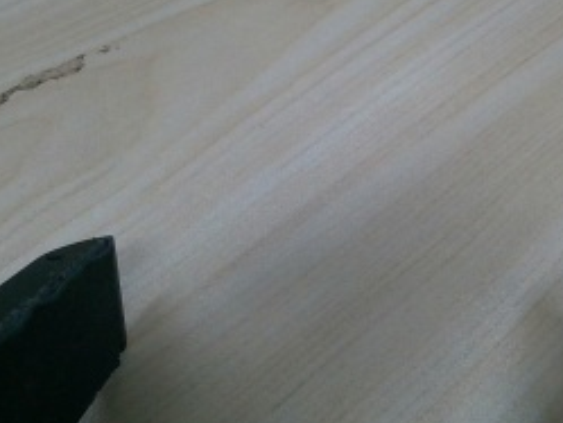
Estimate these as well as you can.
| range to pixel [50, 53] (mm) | 140 |
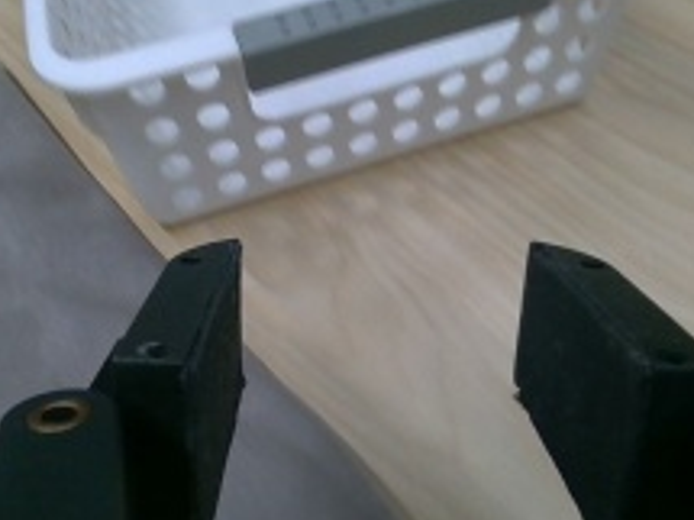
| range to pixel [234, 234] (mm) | 220 |
